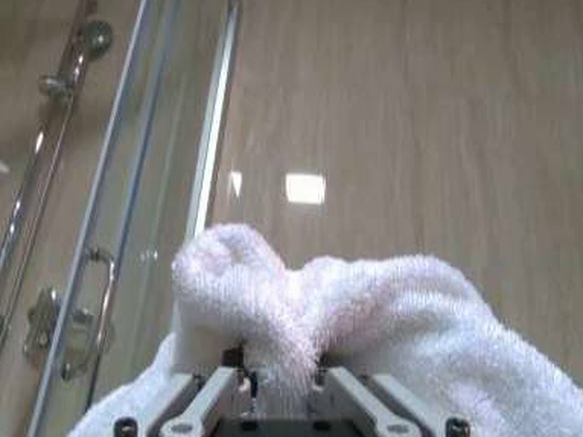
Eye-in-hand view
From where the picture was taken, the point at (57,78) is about 1.40 metres away.
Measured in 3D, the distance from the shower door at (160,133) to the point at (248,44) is 0.55 metres.
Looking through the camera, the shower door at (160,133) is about 1.03 metres away.
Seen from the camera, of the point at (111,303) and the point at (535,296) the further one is the point at (535,296).
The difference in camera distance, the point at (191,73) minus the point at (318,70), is -0.22 metres.
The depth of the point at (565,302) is 1.20 metres.
